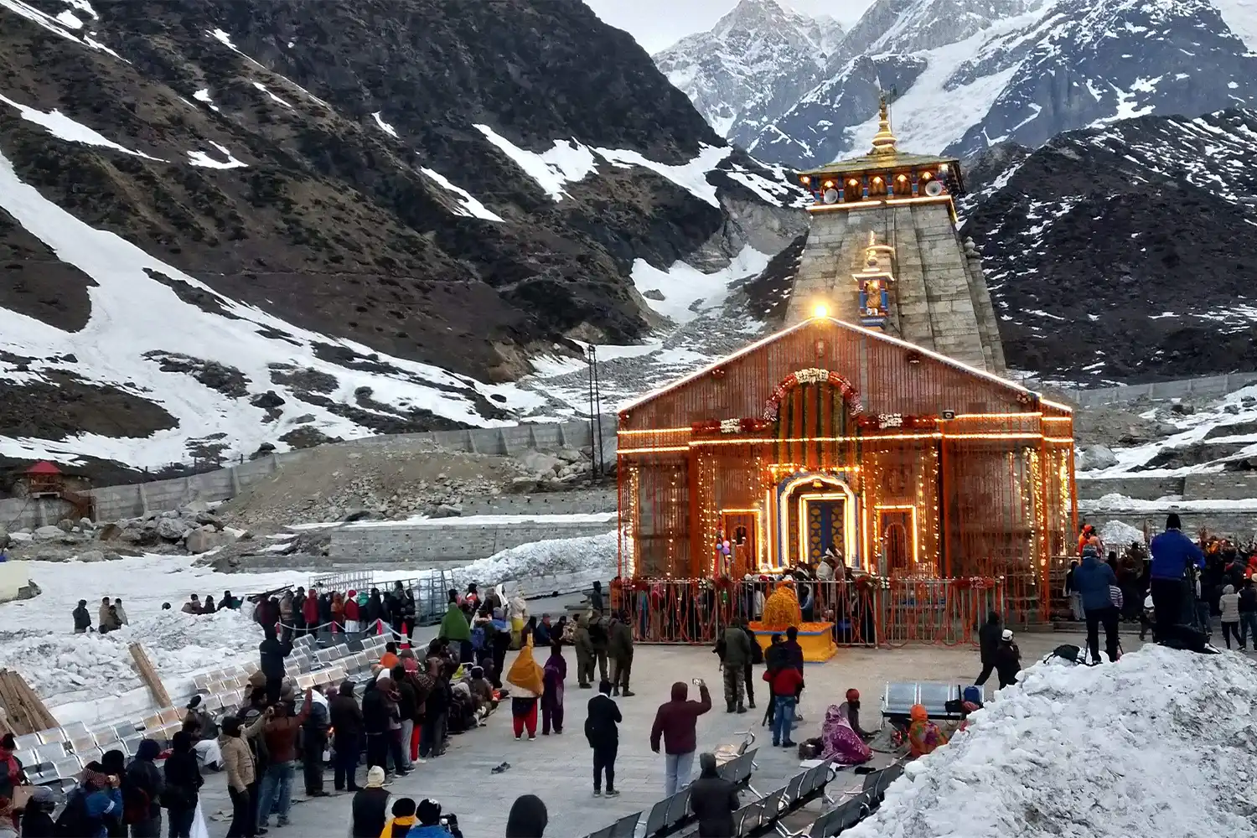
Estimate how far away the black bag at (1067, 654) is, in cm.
1086.7
